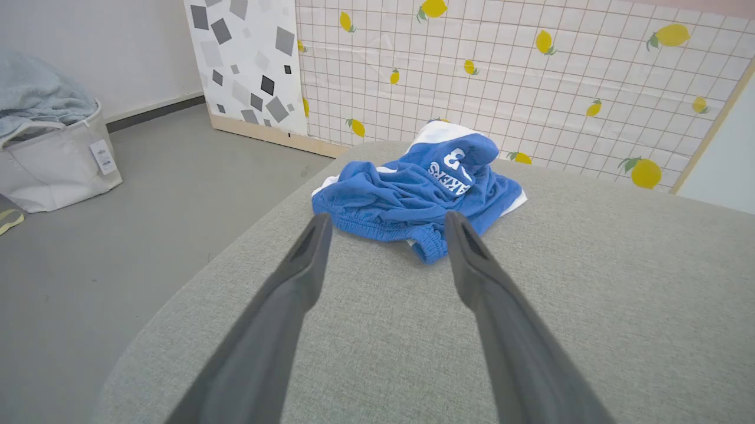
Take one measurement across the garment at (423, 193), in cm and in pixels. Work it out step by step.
Real size: about 16.4 cm
Endpoints: (356, 234), (497, 149)
Size in the image = sqrt((497 - 356)^2 + (234 - 149)^2) = 165 px
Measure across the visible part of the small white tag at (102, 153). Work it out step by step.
Real size: about 10.4 cm
Endpoints: (96, 141), (111, 172)
Size in the image = sqrt((111 - 96)^2 + (172 - 141)^2) = 34 px
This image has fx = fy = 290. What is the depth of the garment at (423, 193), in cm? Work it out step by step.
Depth = focal length * real size / size in the image = 290 * 16.4 / 165 = 28.8 cm
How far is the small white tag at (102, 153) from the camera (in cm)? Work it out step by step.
Depth = focal length * real size / size in the image = 290 * 10.4 / 34 = 88.7 cm
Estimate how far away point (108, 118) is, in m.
1.28
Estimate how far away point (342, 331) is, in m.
0.21
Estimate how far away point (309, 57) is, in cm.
101.2
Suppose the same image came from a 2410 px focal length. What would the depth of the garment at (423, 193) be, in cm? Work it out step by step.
Depth = focal length * real size / size in the image = 2410 * 16.4 / 165 = 239.5 cm
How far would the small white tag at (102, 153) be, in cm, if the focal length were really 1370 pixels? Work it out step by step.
Depth = focal length * real size / size in the image = 1370 * 10.4 / 34 = 419.1 cm
